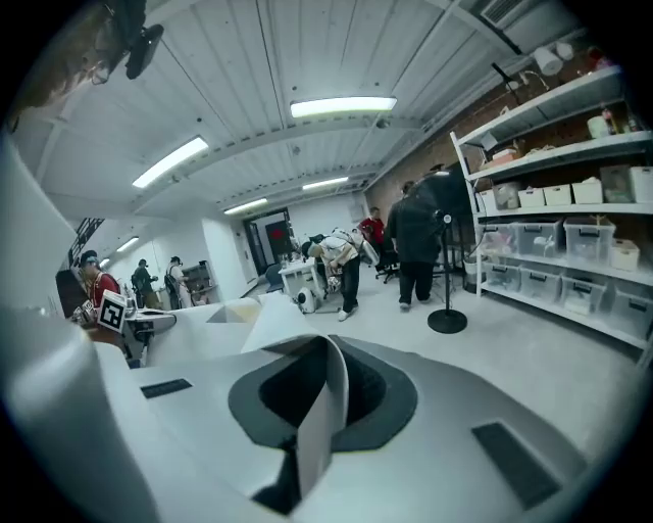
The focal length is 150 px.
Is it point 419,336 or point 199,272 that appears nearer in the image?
point 419,336

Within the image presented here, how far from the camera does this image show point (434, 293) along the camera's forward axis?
1561 millimetres

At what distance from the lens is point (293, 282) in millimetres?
2244

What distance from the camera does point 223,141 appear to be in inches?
59.41

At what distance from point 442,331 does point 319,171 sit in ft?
11.403

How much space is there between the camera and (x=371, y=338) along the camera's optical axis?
1.287 m

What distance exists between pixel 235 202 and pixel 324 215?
2343 millimetres

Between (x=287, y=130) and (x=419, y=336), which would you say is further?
(x=287, y=130)

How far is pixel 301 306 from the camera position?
210.7 centimetres

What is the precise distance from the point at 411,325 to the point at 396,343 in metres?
0.256

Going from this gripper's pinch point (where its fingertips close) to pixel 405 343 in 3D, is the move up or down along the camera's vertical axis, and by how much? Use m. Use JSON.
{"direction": "down", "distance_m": 0.618}

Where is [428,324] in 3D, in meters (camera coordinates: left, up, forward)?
(-0.894, -0.561, 1.184)

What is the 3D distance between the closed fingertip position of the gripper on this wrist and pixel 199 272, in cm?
404.2

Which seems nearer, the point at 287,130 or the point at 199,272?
the point at 287,130

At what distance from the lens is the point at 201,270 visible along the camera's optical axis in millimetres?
2917

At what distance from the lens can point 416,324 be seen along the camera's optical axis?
1245mm

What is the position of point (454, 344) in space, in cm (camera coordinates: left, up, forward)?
(-94.2, -62.0, 87.4)

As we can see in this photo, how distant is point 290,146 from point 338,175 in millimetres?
1501

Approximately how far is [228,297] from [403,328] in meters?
3.695

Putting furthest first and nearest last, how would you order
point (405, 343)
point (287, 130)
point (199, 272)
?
point (199, 272) > point (287, 130) > point (405, 343)

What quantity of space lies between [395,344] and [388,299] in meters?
0.721

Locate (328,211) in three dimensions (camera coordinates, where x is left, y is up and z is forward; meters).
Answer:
(0.001, 1.371, 4.133)

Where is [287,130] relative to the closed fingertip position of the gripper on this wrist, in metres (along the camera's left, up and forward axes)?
(0.543, 1.822, 1.562)

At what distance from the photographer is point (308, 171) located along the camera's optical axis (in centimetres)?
298.9

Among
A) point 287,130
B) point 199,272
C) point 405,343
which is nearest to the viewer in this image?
point 405,343

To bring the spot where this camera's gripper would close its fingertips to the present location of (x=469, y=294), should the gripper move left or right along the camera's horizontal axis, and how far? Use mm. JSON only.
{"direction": "right", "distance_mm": 1511}

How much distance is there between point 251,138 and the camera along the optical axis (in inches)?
65.14
